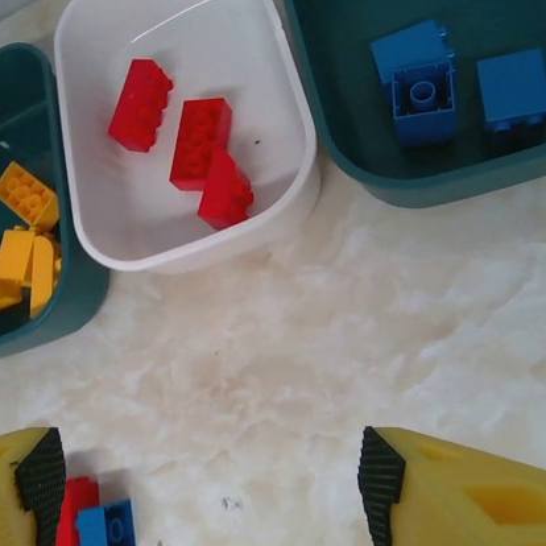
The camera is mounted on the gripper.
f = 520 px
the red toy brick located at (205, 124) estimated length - 2.6 in
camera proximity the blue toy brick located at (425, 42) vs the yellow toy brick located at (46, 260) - the blue toy brick
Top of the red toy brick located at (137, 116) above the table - 1.4 in
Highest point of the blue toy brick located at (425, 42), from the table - 1.4 in
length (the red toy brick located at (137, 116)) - 2.6 in
